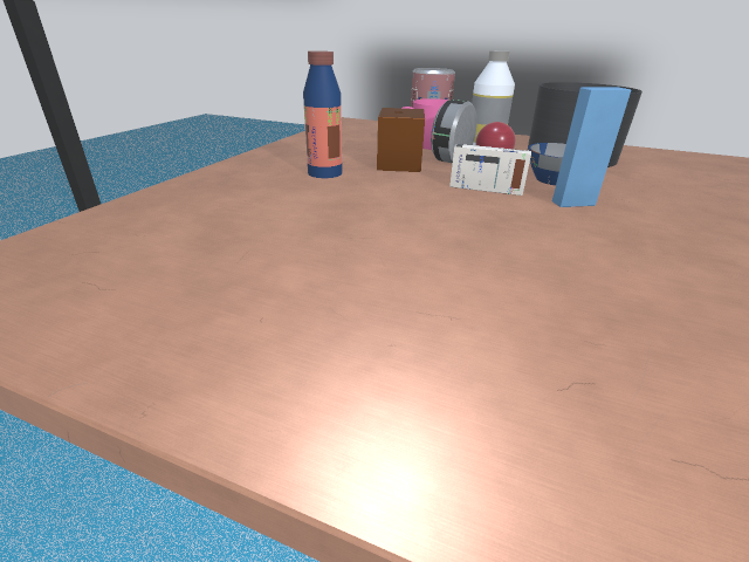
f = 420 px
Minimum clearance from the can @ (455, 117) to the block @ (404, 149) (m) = 0.01
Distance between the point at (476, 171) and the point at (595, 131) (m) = 0.13
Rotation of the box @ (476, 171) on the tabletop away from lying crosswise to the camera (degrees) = 18
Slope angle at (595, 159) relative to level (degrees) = 90
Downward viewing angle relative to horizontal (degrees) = 31
